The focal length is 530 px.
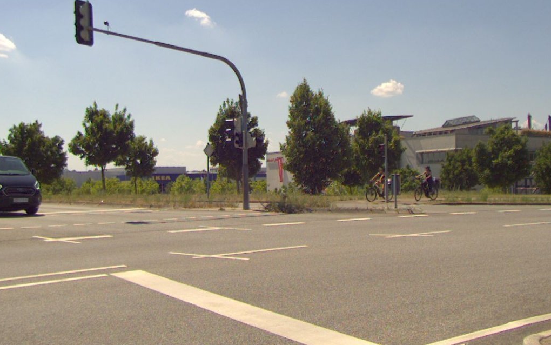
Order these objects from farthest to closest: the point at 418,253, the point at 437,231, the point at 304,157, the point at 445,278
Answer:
1. the point at 304,157
2. the point at 437,231
3. the point at 418,253
4. the point at 445,278

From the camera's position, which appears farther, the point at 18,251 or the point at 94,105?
the point at 94,105

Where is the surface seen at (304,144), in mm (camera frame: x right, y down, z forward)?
(2055, -1935, 38926)

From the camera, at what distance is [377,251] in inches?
387

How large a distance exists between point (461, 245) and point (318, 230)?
329 cm

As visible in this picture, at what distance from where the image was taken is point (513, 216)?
17903 millimetres

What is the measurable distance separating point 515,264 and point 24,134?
2194 inches

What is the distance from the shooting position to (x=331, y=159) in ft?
128

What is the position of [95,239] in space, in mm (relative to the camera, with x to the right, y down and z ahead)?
(-3551, 1264, 10215)

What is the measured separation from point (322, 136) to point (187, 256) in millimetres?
30235

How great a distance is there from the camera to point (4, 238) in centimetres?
983

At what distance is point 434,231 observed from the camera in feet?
43.3

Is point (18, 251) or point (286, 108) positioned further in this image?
point (286, 108)

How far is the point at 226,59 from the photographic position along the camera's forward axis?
20154 millimetres

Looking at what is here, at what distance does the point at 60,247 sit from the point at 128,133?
3943 cm

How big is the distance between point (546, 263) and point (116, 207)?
1407 cm

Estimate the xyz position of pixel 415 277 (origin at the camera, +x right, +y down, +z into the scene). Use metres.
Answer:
(1.92, 1.39, 7.54)

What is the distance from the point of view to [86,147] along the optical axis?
45763 mm

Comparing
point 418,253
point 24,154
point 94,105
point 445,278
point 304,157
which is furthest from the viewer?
point 24,154

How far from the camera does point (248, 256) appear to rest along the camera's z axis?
8.76 metres

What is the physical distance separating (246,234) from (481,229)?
246 inches

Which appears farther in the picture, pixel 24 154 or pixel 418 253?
pixel 24 154

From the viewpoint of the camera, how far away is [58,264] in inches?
298
